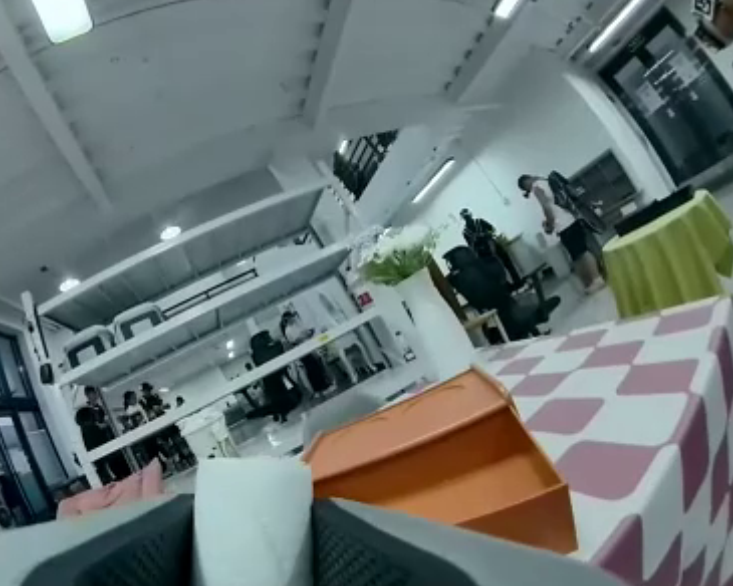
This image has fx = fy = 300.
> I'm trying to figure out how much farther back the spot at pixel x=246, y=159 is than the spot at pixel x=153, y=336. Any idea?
1.19 m.
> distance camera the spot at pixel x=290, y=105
2.52 m.
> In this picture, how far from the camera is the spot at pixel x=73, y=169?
1.45 m.
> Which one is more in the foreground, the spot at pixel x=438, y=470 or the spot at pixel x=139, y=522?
The spot at pixel x=139, y=522.
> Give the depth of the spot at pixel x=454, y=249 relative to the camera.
2.48 m.
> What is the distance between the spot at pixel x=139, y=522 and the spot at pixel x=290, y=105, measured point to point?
3.07 m.
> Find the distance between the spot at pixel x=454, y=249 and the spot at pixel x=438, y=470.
2.33 m.
